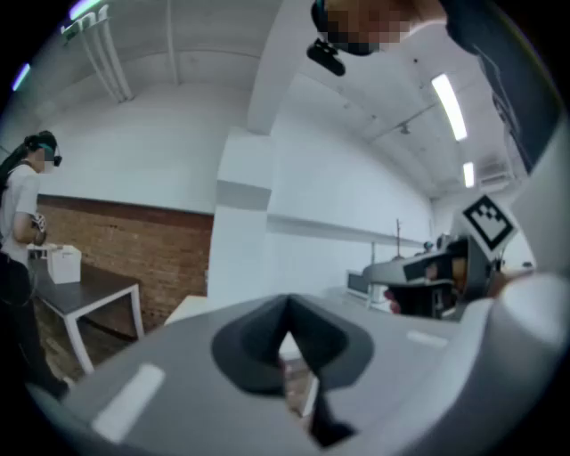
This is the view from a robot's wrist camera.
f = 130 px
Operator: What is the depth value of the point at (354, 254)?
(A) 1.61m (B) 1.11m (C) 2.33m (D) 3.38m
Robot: (A) 1.61m
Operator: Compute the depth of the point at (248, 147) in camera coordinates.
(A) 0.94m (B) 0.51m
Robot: (A) 0.94m
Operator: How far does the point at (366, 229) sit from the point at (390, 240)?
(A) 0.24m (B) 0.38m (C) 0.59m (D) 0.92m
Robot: (D) 0.92m
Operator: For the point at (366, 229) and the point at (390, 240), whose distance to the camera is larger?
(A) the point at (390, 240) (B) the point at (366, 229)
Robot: (A) the point at (390, 240)
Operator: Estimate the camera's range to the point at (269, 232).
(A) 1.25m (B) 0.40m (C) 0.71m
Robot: (A) 1.25m
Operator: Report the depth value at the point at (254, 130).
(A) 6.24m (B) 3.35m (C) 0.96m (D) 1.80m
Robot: (C) 0.96m
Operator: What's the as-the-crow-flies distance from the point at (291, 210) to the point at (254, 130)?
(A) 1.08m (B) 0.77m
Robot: (B) 0.77m
